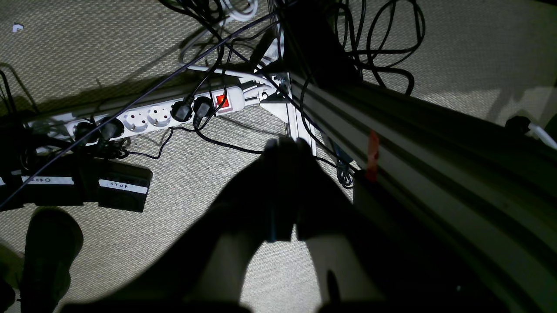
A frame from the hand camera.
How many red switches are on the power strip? One red switch
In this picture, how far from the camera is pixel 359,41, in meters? That's 0.505 m.
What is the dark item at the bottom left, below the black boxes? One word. Shoe
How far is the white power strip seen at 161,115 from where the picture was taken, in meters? 0.430 m, roughly.
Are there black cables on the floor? Yes, several black cables lie on the floor.
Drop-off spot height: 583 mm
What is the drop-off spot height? The drop-off spot height is 583 mm.
